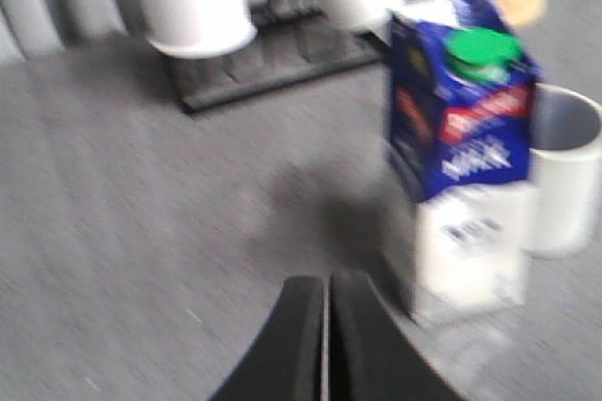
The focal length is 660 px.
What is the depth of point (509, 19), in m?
0.73
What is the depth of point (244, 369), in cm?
8.2
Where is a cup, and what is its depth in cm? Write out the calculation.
Location: (575, 131)
Endpoints: (570, 254), (578, 93)
Span in the image = √((578 − 570)² + (254 − 93)²) = 161 px
Physical span ≈ 11.6 cm
Distance = focal length × physical span / span in the image = 660 × 11.6 / 161 = 47.6 cm
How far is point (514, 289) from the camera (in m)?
0.43
